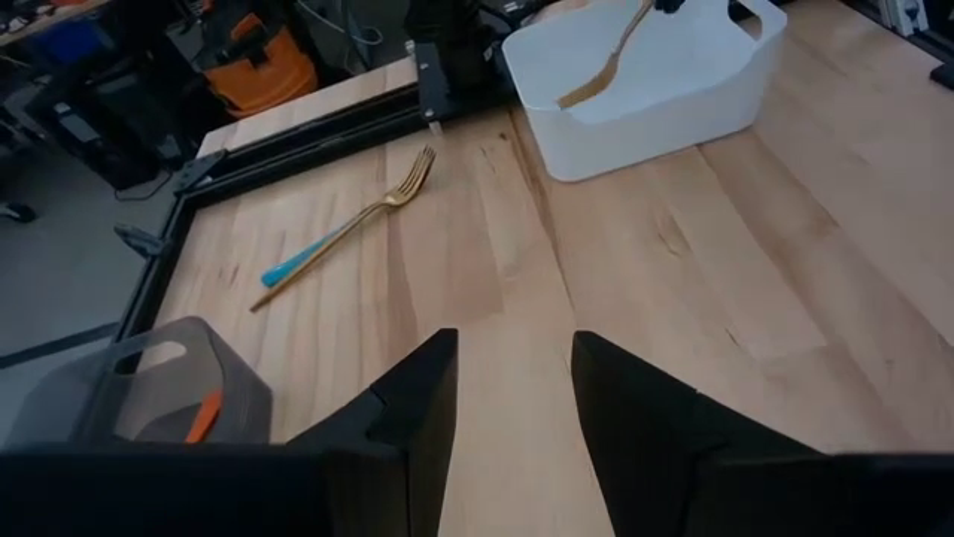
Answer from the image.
If the gold fork at (406, 191) is tapped gently on its left side as the camera sees it, so it shifts a bit, are the gold utensil at (585, 88) and the gold fork at (406, 191) further apart or closer together afterwards? closer together
Measured horizontally, which is nearer the right border of the photo: the gold fork at (406, 191) or the gold utensil at (585, 88)? the gold utensil
